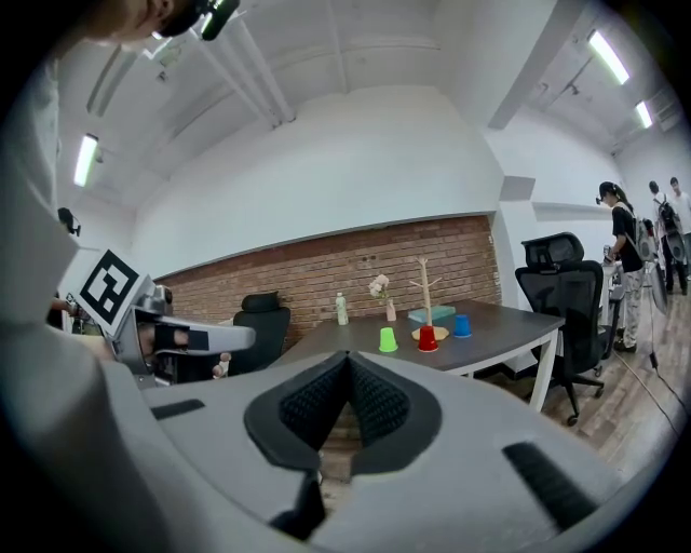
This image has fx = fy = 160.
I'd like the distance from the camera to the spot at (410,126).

Approx. 112.4 centimetres.

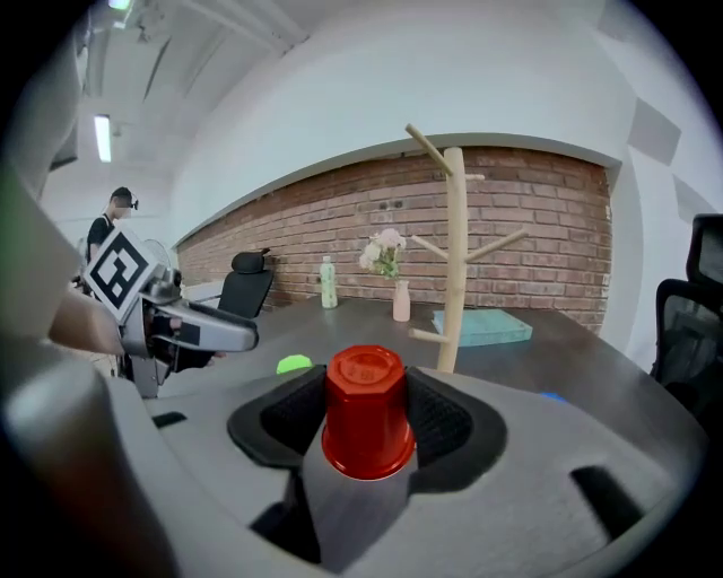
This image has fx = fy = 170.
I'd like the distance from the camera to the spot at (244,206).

Approx. 118.8 centimetres.

